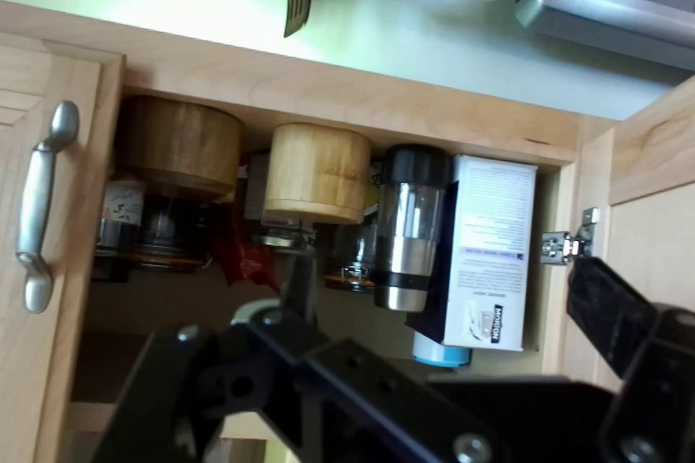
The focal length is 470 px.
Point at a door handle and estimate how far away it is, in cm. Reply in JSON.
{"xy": [37, 193], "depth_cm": 26.4}
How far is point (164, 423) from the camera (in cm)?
8.1
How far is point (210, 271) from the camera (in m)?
0.576
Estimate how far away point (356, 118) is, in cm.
35.1
